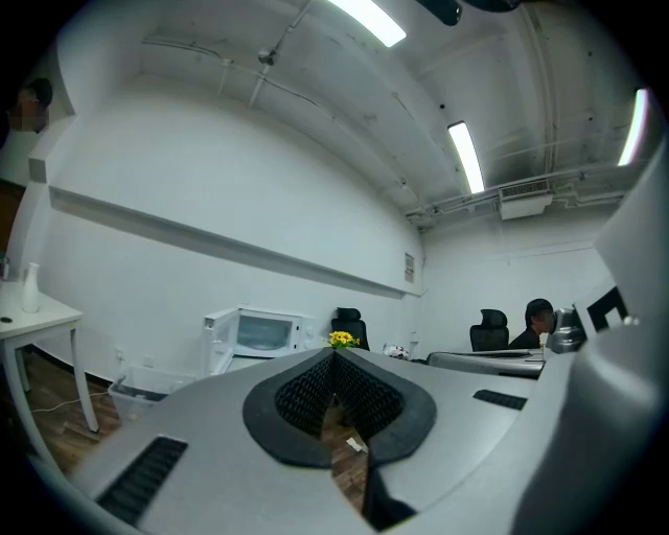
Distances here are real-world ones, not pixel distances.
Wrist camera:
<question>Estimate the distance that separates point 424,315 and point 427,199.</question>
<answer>2.43 meters</answer>
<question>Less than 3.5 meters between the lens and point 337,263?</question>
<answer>Yes</answer>
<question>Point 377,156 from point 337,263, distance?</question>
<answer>1.55 meters</answer>
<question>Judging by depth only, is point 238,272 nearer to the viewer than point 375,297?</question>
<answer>Yes</answer>
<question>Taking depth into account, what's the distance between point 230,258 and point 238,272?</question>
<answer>0.14 meters</answer>
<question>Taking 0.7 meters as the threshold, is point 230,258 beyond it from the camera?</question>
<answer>Yes</answer>
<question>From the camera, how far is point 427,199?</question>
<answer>2.72 meters</answer>
